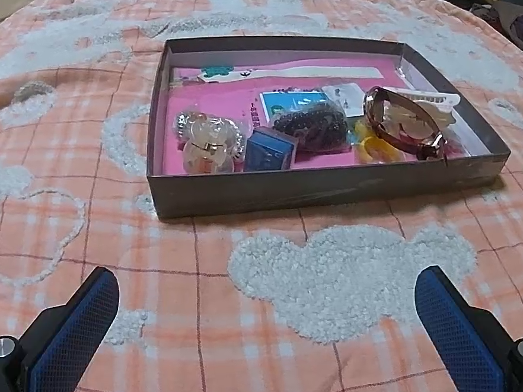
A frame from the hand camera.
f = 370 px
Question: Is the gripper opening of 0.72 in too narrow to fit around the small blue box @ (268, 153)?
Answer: Yes.

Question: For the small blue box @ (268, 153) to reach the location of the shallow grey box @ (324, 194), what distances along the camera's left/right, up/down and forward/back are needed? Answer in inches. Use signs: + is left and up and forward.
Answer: (-1.6, -1.1, 0.5)

